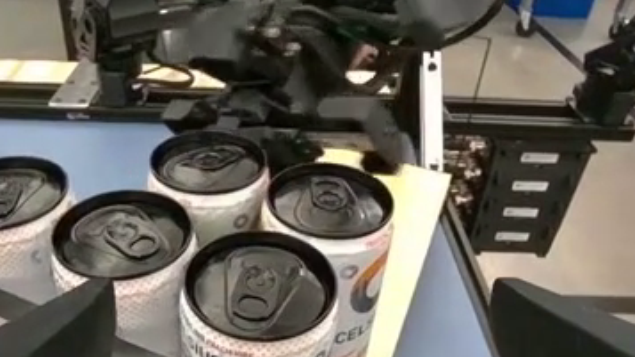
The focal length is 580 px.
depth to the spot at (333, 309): 19.3cm.
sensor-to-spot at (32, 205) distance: 22.3cm.
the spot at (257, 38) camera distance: 34.9cm.
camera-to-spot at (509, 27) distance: 389.7cm.
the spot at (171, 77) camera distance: 74.2cm.
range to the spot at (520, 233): 82.1cm.
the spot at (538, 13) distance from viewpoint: 395.7cm.
